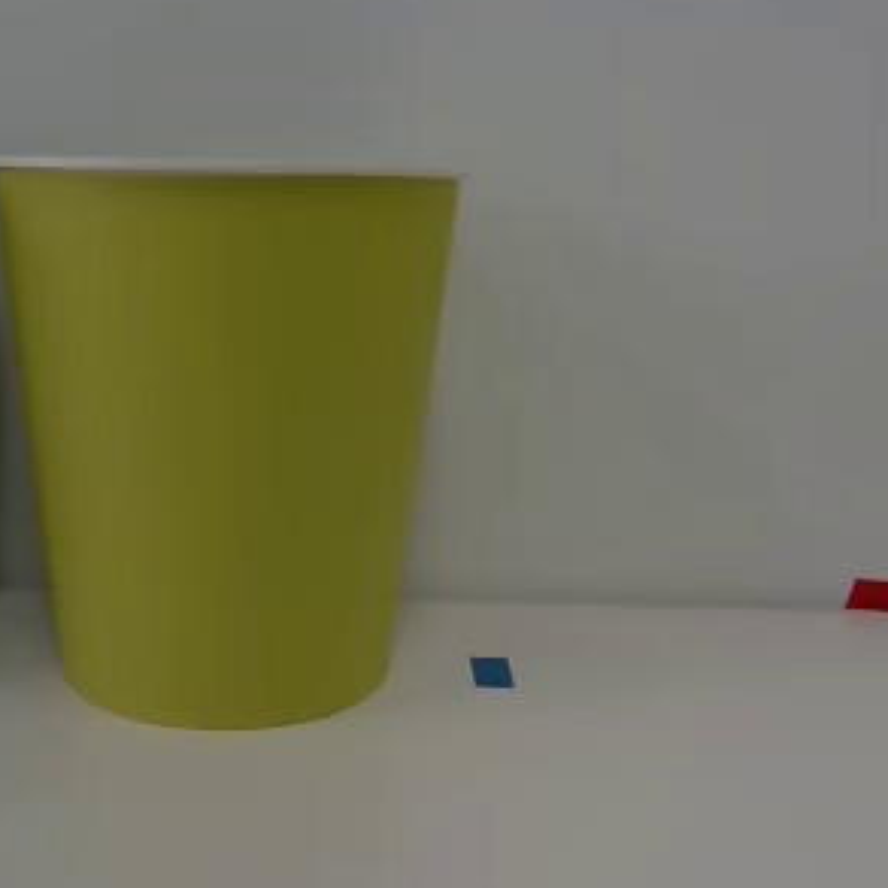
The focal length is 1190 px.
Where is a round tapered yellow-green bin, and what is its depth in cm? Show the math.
Position in the image: (228, 422)
Endpoints: (206, 726), (226, 169)
Apparent size = √((226 − 206)² + (726 − 169)²) = 557 px
Physical size ≈ 22.6 cm
Distance from the camera = focal length × physical size ÷ apparent size = 1190 × 22.6 ÷ 557 = 48.3 cm
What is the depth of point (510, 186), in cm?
60.3
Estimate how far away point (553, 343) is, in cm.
63.4
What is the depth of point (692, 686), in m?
0.57
